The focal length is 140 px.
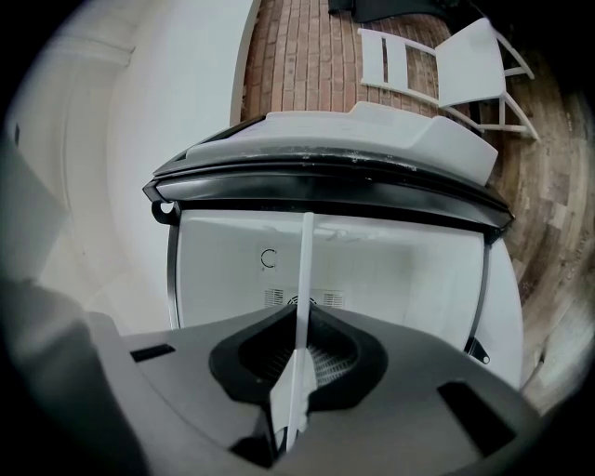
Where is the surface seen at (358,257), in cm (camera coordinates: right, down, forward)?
(14.0, 4.9, 32.0)

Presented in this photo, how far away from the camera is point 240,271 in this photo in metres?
0.28

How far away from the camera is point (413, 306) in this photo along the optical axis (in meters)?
0.25

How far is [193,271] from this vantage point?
0.526 feet

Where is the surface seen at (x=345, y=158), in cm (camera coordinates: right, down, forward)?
(3.2, -5.5, 8.9)

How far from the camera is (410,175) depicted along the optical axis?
3.33 inches

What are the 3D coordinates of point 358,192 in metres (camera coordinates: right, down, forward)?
(0.044, -0.033, 0.098)

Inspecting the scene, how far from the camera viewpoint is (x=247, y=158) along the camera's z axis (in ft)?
0.31

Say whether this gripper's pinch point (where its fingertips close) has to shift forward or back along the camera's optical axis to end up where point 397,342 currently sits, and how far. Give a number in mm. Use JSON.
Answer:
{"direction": "back", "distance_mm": 62}

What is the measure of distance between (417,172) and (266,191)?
0.392 feet

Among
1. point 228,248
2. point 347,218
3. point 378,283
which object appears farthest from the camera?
point 378,283

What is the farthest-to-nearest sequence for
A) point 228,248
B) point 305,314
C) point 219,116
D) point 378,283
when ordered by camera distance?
1. point 219,116
2. point 378,283
3. point 228,248
4. point 305,314

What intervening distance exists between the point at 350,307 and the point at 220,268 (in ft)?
1.00

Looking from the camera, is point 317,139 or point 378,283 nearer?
point 317,139

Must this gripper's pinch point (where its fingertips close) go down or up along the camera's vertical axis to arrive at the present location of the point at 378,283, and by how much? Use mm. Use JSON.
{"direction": "down", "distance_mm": 62}

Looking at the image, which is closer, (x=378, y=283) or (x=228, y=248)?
(x=228, y=248)

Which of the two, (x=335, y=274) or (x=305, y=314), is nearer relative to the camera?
(x=305, y=314)

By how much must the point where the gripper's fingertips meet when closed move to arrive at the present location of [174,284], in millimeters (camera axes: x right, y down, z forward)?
(-154, 9, 33)

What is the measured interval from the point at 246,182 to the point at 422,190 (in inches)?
5.37

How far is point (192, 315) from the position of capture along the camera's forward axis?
0.15 meters

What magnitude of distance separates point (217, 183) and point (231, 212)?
0.132 ft

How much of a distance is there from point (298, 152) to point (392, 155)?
0.08 m

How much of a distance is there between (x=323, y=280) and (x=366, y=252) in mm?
123

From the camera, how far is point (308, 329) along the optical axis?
0.09m

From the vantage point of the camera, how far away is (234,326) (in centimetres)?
6.0

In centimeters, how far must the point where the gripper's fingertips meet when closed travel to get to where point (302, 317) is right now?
2.0

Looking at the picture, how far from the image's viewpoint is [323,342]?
2.87 inches
